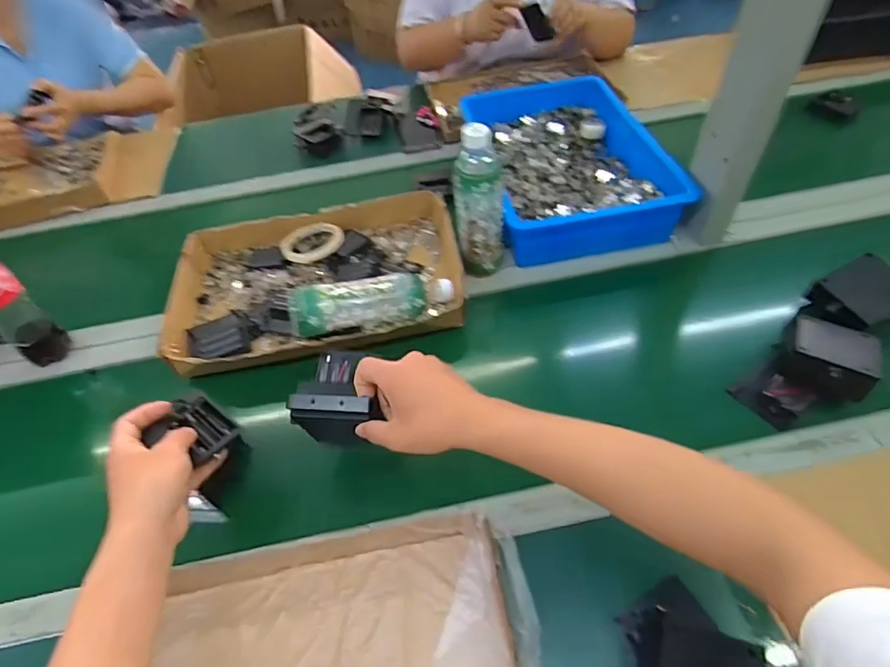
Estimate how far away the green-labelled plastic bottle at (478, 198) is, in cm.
67.5
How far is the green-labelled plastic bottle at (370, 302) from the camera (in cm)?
67.6
